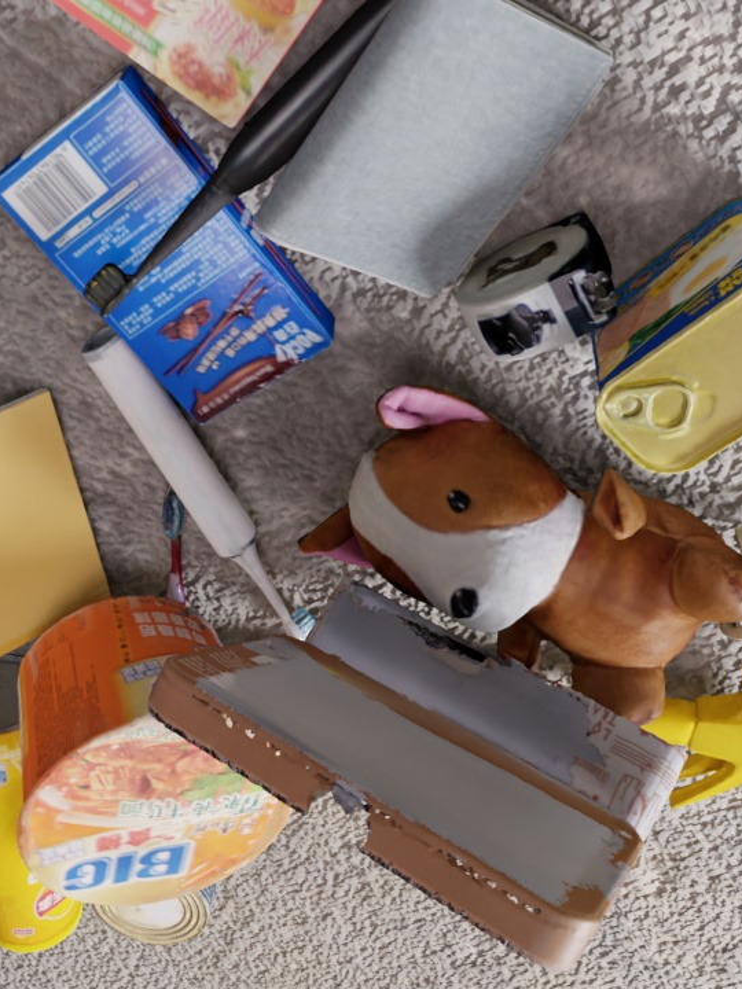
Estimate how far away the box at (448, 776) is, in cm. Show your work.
Edge pixels: (170, 657), (615, 899)
Actual size ≈ 22.0 cm
Apparent size = √((615 − 170)² + (899 − 657)²) = 507 px
Focal length ≈ 1260 px
Distance from the camera = focal length × actual size ÷ apparent size = 1260 × 22.0 ÷ 507 = 54.7 cm
